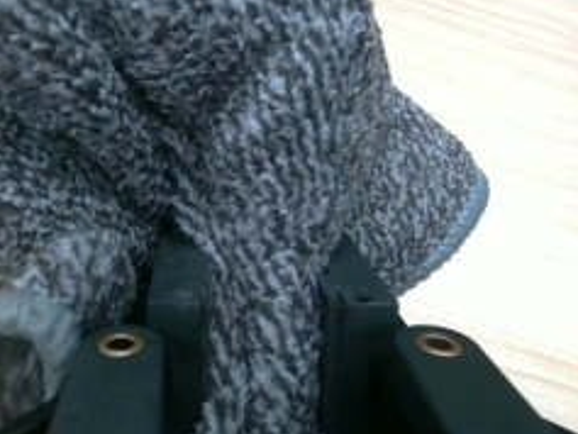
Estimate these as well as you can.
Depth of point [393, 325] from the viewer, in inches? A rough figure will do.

3in

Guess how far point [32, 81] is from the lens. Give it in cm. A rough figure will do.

7cm

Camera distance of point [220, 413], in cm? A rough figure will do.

8cm

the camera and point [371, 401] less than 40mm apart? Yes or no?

no

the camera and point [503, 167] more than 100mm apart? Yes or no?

yes

